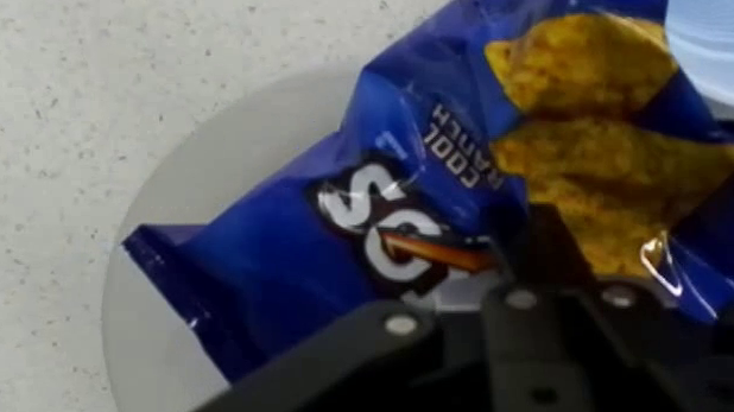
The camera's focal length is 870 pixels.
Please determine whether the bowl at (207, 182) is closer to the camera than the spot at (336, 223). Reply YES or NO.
NO.
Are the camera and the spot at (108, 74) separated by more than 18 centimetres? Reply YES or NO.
YES.
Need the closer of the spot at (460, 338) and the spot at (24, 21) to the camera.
spot at (460, 338)
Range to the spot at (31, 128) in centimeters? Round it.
36
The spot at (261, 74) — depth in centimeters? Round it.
34
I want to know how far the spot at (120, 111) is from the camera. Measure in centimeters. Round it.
36
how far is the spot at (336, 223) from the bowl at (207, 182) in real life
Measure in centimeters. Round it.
10
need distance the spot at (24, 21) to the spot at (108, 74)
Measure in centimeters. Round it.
4
